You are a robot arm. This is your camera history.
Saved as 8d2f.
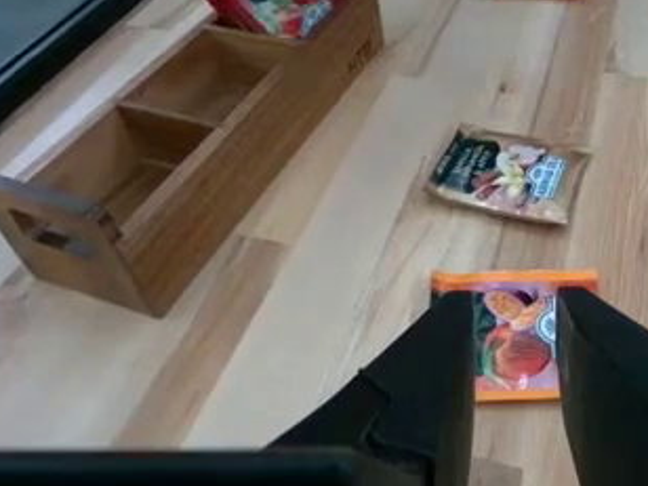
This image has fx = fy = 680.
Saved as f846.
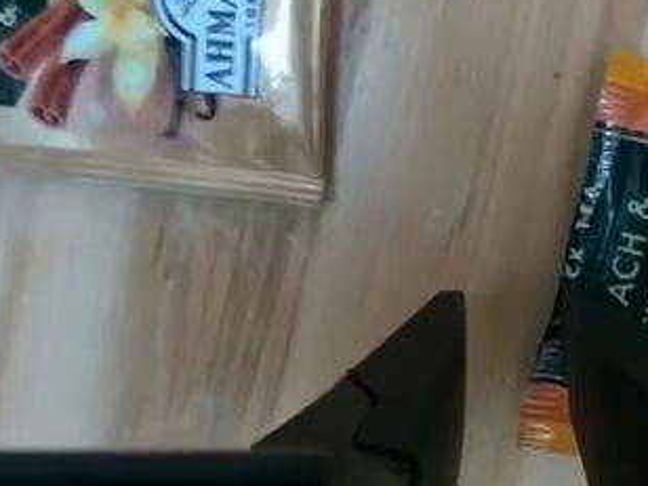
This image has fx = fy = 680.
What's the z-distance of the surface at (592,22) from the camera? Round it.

10 centimeters

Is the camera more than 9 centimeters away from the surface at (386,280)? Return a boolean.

true

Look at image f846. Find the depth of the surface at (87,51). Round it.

11 centimeters

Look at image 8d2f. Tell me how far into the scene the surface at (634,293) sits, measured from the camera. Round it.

28 centimeters

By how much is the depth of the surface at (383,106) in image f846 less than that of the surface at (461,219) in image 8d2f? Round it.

22 centimeters

